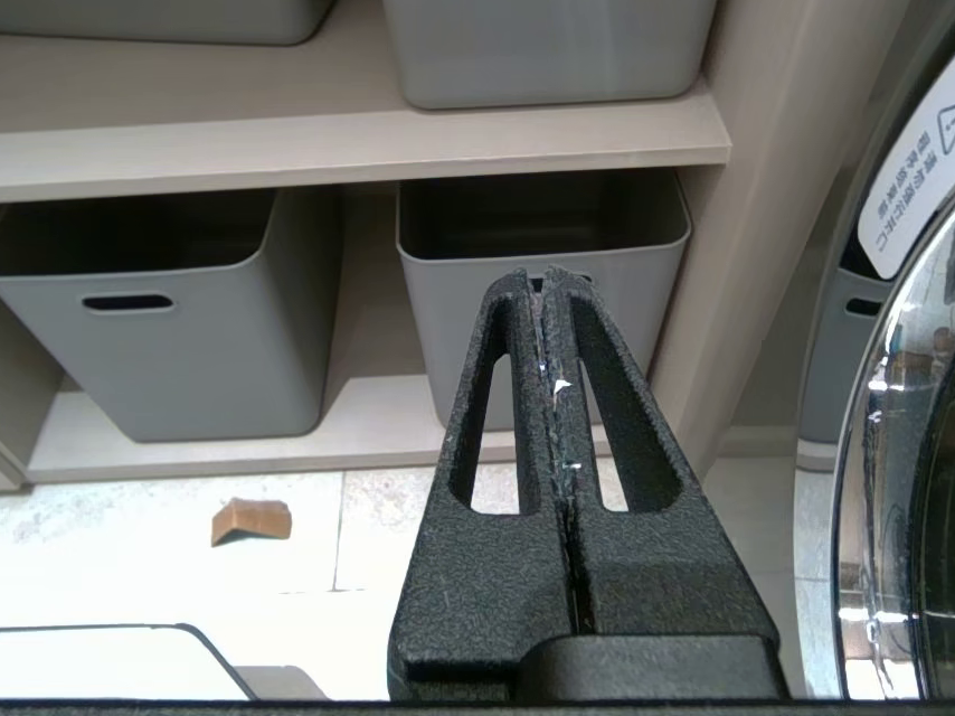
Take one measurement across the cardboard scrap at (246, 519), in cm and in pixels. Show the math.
Physical size ≈ 8.7 cm
Opposite edges: (211, 523), (289, 515)
Size in the image = √((289 - 211)² + (523 - 515)²) = 78 px
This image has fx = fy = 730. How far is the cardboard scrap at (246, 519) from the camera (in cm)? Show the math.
Depth = focal length · physical size / size in the image = 730 · 8.7 / 78 = 81.4 cm
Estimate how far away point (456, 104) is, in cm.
54.9
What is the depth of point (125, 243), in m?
0.837
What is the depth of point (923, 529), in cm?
32.8
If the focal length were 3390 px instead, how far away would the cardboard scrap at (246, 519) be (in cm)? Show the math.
Depth = focal length · physical size / size in the image = 3390 · 8.7 / 78 = 378.1 cm
